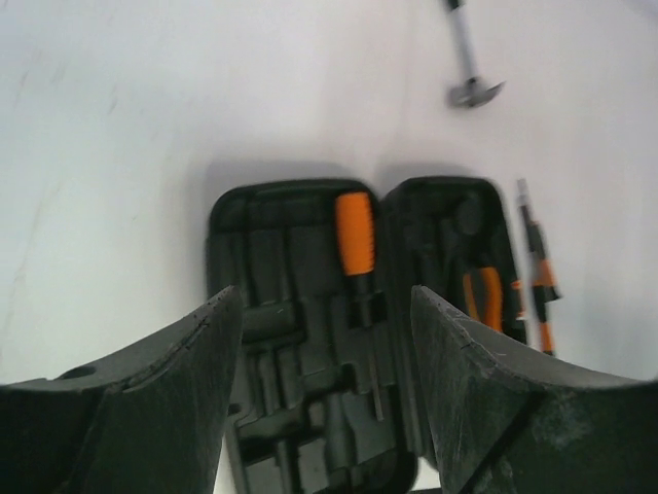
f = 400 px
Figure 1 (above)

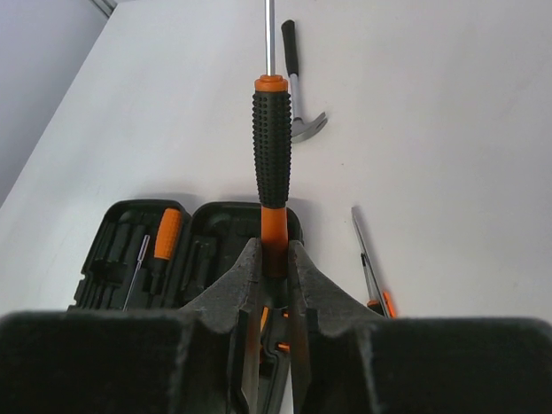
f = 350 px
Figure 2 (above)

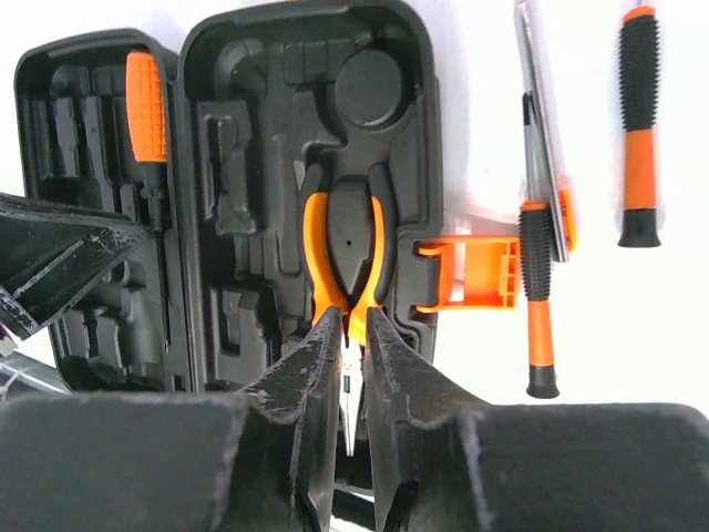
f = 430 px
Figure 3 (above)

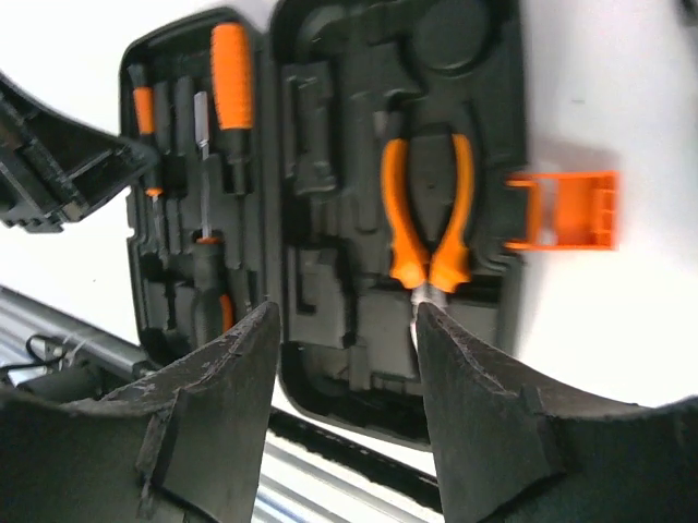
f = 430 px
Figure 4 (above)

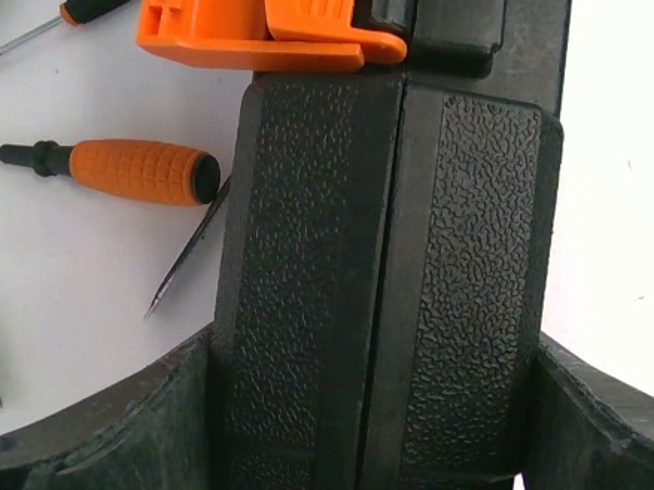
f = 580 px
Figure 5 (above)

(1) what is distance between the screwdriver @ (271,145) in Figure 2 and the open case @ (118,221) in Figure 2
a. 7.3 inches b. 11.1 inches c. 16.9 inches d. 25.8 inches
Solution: c. 16.9 inches
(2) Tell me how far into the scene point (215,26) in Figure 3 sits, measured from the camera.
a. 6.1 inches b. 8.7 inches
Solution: b. 8.7 inches
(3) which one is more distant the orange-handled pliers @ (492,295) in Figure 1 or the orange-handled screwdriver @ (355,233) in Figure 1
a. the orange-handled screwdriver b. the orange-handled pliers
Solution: b. the orange-handled pliers
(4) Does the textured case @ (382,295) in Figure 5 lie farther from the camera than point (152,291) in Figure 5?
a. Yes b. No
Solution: b. No
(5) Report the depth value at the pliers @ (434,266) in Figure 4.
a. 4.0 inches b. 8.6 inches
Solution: b. 8.6 inches
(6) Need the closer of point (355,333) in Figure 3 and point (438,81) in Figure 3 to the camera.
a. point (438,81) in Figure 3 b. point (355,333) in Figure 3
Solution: a. point (438,81) in Figure 3
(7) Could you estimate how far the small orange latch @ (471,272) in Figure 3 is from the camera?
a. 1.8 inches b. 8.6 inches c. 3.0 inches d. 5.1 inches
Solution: b. 8.6 inches
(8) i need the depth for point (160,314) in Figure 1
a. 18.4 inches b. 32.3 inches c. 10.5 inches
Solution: c. 10.5 inches
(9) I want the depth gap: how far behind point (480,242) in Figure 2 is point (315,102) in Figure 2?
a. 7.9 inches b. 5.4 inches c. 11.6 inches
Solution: b. 5.4 inches
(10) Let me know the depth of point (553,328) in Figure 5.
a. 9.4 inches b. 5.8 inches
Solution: a. 9.4 inches
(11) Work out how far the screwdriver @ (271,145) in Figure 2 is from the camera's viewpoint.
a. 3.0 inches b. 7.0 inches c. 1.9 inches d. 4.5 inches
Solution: d. 4.5 inches
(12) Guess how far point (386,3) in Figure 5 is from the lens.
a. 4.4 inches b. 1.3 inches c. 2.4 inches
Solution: a. 4.4 inches
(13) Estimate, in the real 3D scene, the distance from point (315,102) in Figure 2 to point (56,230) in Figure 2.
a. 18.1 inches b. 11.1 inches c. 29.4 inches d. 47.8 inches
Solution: a. 18.1 inches
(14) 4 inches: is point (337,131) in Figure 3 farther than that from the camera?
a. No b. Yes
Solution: b. Yes
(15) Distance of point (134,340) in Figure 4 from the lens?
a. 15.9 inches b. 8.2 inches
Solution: a. 15.9 inches
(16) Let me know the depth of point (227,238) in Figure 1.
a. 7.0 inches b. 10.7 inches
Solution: b. 10.7 inches
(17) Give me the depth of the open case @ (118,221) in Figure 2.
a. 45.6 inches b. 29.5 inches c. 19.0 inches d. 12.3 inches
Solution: c. 19.0 inches
